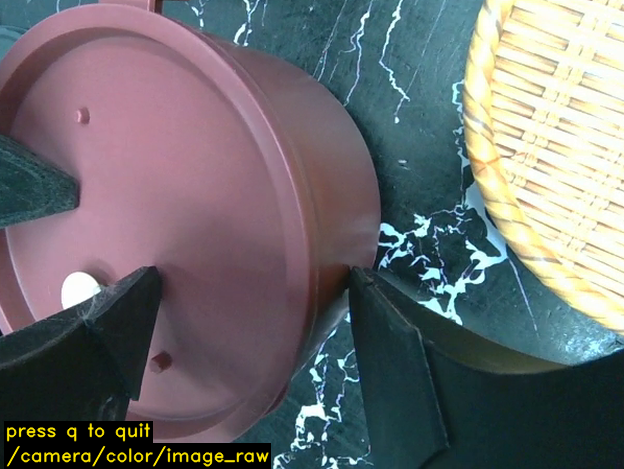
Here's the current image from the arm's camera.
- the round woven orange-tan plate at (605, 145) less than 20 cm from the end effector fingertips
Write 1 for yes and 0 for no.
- 1
